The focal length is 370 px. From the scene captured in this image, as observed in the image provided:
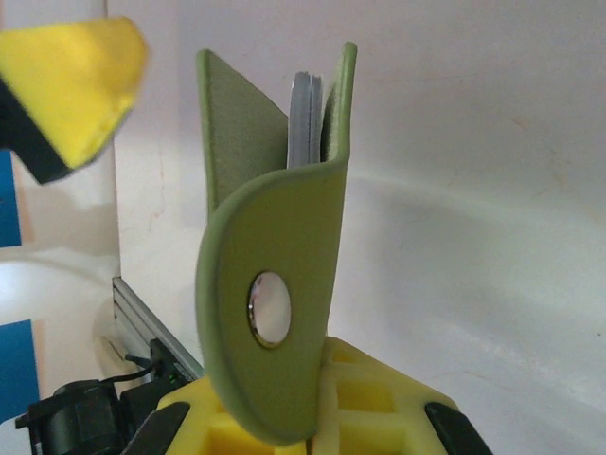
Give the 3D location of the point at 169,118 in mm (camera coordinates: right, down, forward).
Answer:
(-139, -116, 393)

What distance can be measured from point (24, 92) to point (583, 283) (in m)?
0.223

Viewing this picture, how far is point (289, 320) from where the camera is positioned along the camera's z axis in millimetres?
61

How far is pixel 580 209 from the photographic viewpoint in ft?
0.418

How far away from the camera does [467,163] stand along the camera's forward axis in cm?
15.6

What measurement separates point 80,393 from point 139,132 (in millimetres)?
307

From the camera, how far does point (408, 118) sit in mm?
175

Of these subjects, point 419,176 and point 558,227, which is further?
point 419,176

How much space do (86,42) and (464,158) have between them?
159 millimetres

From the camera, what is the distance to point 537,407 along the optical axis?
0.145m

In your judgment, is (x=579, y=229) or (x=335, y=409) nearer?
(x=335, y=409)

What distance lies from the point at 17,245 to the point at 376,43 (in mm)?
606

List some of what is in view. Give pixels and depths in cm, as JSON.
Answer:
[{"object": "olive-green card holder", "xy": [270, 285], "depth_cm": 5.7}, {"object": "light snap button", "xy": [270, 307], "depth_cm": 5.6}]

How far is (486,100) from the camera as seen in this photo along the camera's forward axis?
148 mm

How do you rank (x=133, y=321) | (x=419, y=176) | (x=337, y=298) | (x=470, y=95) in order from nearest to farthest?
(x=470, y=95), (x=419, y=176), (x=337, y=298), (x=133, y=321)

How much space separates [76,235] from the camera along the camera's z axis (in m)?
0.605

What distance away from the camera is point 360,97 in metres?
0.197

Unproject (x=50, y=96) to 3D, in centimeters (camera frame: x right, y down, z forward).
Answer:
(-10.1, -5.3, 14.8)
